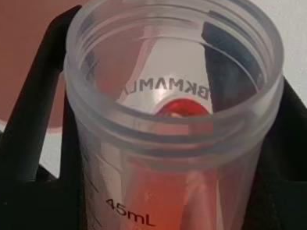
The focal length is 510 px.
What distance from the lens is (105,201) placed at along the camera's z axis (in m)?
0.09

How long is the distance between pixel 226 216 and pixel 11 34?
20.2cm

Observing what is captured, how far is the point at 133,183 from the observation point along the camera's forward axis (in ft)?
0.27

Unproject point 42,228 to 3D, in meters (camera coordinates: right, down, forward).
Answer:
(-0.016, 0.016, 0.071)

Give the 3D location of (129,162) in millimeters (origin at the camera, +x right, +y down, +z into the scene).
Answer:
(-4, 7, 80)

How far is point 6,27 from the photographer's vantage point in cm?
26.1

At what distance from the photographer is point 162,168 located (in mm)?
79

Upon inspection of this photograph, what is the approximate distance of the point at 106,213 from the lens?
9.1 centimetres

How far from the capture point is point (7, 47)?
257 mm

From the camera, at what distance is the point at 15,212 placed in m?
0.07

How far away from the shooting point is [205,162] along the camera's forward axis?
0.258 feet

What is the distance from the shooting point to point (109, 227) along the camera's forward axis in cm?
9.3

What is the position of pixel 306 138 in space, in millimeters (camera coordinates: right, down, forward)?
(26, 4, 90)
